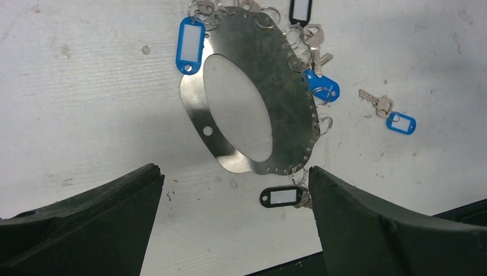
Within the frame, could more equal-width items be lined up side by side to the right of the dark blue tag at [323, 88] than to its left?
A: yes
B: no
Answer:
B: no
From the camera's angle, does the dark blue tag at [323, 88] head right if it's pushed at the light blue tag at [189, 45]?
A: no
B: yes
Answer:
A: no
If the photo is revealed on screen with an upward wipe, which of the dark blue tag at [323, 88] or the black tag at [279, 196] shows up first?
A: the black tag
B: the dark blue tag
Answer:
A: the black tag
